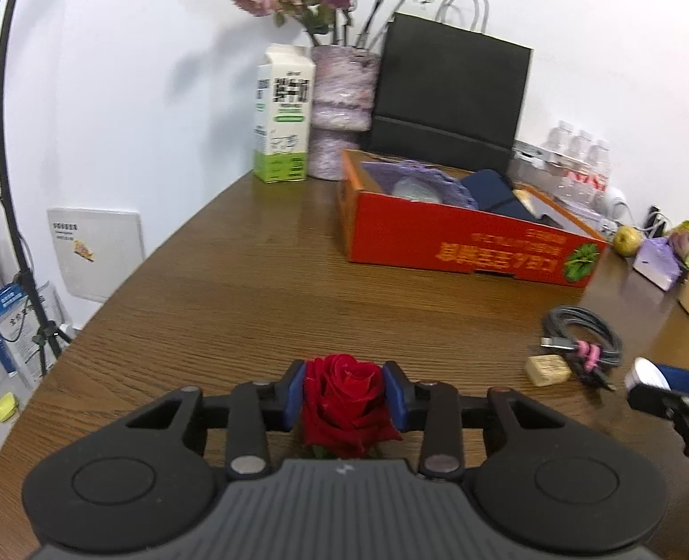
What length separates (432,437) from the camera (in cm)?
7.0

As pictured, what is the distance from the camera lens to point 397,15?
1.376ft

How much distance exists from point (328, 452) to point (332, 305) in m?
0.14

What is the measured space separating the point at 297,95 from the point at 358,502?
53.2cm

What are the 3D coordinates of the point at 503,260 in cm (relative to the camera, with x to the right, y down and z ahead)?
(17.0, -2.1, 32.4)

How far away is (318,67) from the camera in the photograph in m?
0.46

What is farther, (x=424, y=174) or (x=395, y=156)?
(x=395, y=156)

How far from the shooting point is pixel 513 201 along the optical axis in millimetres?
353

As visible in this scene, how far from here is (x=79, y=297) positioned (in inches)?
35.25

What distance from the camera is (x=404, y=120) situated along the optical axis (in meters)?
0.51

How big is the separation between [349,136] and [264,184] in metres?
0.17

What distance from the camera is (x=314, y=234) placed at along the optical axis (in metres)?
0.37

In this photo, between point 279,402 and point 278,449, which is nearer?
point 279,402

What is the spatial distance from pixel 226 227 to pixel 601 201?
79.2 cm

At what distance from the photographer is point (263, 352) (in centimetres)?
20.6

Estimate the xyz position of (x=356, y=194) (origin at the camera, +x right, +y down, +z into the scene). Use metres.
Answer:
(0.011, -0.075, 0.283)

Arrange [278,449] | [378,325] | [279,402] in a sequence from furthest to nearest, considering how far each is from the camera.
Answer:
[378,325], [278,449], [279,402]
